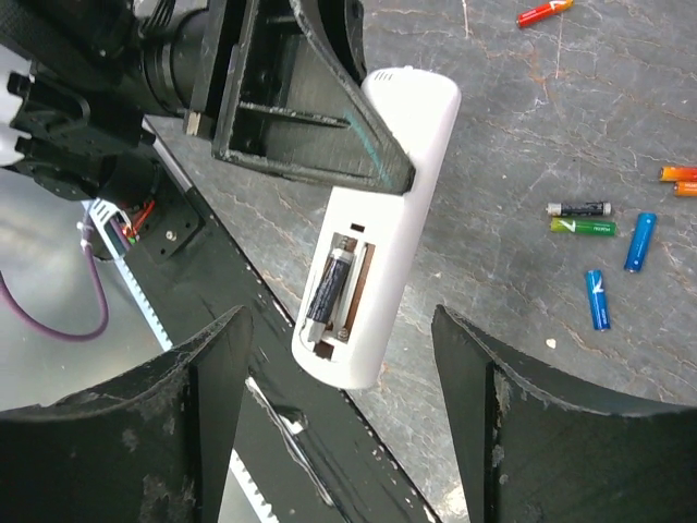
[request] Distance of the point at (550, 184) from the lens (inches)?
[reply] 13.1
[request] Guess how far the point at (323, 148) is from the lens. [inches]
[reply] 7.0
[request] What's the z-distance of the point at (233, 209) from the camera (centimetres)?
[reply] 44.0
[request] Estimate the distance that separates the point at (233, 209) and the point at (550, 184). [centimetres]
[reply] 29.7
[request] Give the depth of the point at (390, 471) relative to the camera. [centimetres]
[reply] 33.6
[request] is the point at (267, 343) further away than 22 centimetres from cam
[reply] yep
